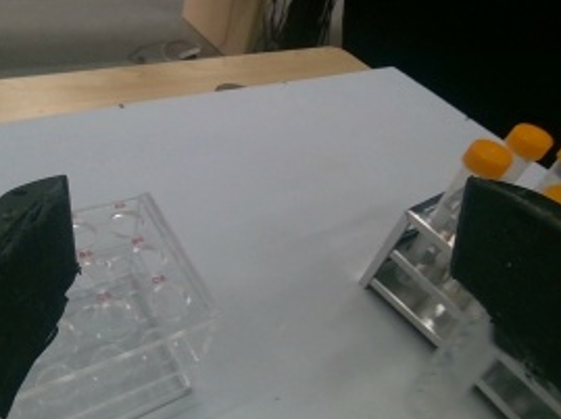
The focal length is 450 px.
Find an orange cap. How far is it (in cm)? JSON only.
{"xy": [489, 155], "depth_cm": 22.5}
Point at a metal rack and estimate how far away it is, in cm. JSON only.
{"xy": [424, 297], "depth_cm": 28.5}
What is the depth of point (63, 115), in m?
0.391
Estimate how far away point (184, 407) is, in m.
0.231
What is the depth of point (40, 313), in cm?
8.0
